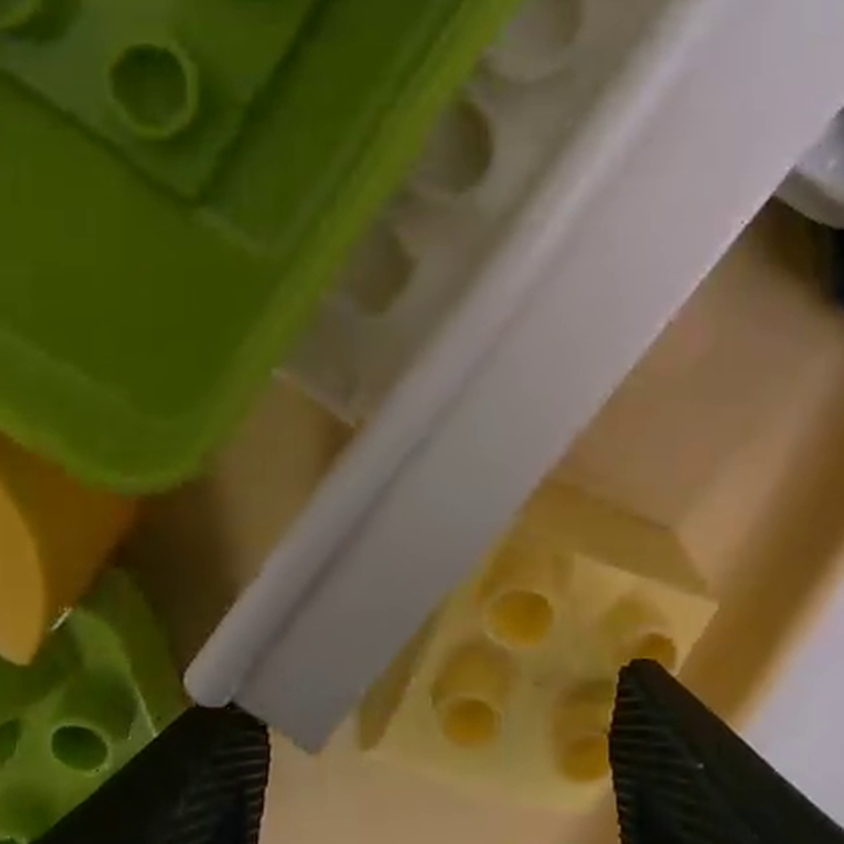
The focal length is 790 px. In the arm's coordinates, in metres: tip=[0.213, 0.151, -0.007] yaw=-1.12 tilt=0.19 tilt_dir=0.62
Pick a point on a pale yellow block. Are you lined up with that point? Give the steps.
Pale yellow block: at (532, 661)
Spot straight below the gripper: (442, 710)
Error right in the picture ≈ 0.010 m
Error up in the picture ≈ 0.007 m
Picture right, in the arm's axes = (cos(yaw), sin(yaw)) = (cos(-1.12), sin(-1.12)) = (0.436, -0.900)
Picture up, in the arm's axes = (-sin(yaw), cos(yaw)) = (0.900, 0.436)
Move = error right × picture right + error up × picture up = 0.010 × (0.436, -0.900) + 0.007 × (0.900, 0.436) = (0.011, -0.006) m
Goal = tip + move = (0.213, 0.151) + (0.011, -0.006) = (0.224, 0.145) m
Length of the move = √(0.011² + (-0.006)²) = 0.013 m
Lined up (within 0.02 m)? 0.013 < 0.02, so yes
